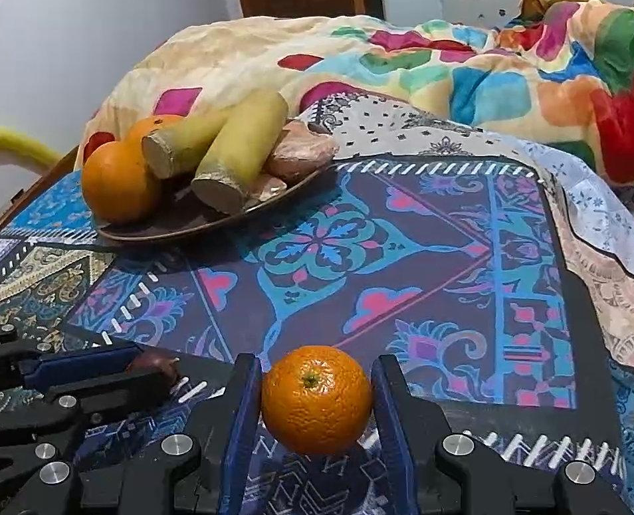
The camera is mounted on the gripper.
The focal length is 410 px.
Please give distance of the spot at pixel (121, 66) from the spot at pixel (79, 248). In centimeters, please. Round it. Roughly 172 cm.
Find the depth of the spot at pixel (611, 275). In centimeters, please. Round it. Roughly 36 cm.
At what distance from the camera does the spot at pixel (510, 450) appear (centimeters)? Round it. Roughly 13 cm.
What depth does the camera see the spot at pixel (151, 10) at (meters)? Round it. Roughly 1.72 m.
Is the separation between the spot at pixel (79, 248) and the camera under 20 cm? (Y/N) N.
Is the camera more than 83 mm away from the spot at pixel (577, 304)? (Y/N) Y.
